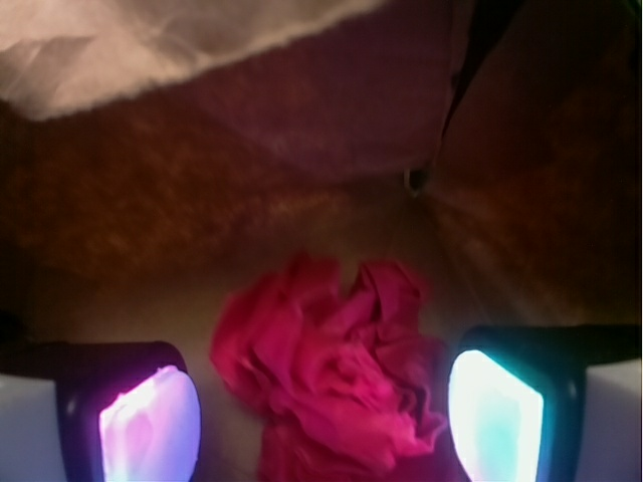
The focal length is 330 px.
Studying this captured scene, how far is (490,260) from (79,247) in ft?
0.44

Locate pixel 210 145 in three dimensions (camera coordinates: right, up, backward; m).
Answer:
(-0.027, 0.028, -0.093)

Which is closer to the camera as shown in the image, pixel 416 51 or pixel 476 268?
pixel 416 51

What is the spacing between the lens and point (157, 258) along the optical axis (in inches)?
4.55

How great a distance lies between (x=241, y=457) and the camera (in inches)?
3.53

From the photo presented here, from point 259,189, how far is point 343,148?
3.2 centimetres

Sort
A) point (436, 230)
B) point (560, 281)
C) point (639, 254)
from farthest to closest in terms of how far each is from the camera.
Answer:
1. point (436, 230)
2. point (560, 281)
3. point (639, 254)

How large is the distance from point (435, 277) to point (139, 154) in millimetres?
100

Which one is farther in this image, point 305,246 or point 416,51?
point 305,246

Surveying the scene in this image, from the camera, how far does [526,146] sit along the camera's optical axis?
0.07m

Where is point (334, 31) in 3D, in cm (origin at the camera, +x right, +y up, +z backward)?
(0.6, 4.7, -7.1)

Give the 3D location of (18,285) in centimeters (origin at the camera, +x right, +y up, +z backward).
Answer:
(-9.5, -1.3, -10.2)

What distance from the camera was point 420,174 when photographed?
108mm

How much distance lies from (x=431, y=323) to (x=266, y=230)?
0.212 ft

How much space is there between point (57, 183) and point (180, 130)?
3.8cm

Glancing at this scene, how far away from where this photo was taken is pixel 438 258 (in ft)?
0.37

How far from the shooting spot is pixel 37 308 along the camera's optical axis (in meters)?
0.11

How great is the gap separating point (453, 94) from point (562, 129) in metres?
0.03

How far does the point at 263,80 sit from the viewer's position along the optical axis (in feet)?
0.26

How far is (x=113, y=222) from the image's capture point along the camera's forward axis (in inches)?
4.07

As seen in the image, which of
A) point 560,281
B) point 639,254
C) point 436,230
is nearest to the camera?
point 639,254

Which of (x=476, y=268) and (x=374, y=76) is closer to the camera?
(x=374, y=76)

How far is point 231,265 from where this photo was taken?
0.388ft
